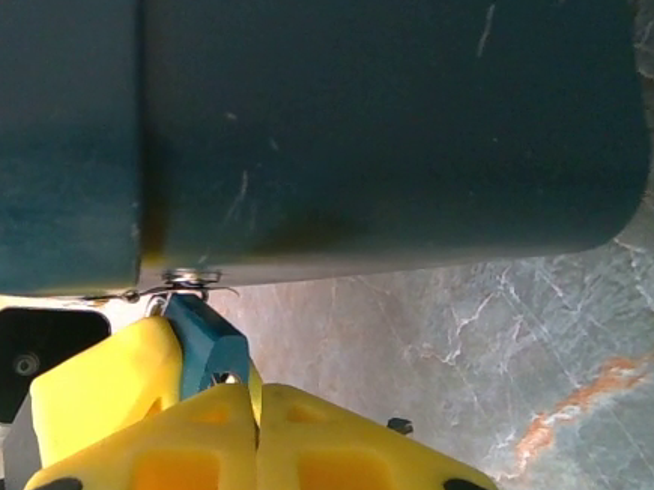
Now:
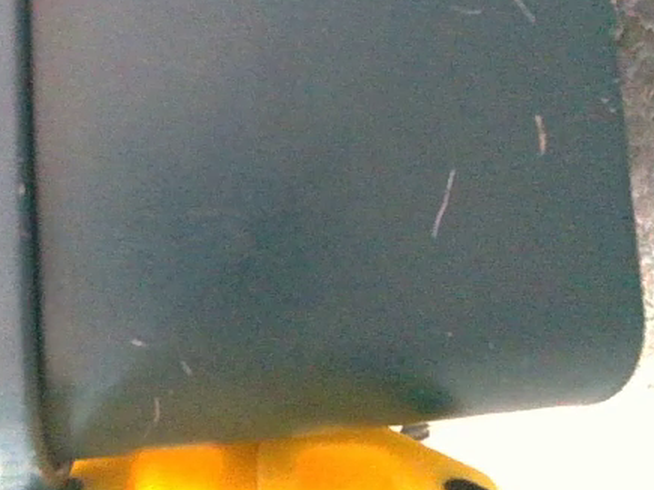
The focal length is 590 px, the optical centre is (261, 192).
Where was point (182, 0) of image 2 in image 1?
out of view
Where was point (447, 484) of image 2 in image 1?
on the gripper
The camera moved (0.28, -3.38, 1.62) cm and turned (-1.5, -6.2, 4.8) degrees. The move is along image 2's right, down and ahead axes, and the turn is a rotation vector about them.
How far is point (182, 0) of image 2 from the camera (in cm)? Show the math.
In image 1: out of view, so can't triangulate
Depth by eye ≈ 5.7 cm
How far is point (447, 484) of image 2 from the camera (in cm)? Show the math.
In image 1: it moves with the camera, so can't triangulate
Depth by eye ≈ 6.3 cm
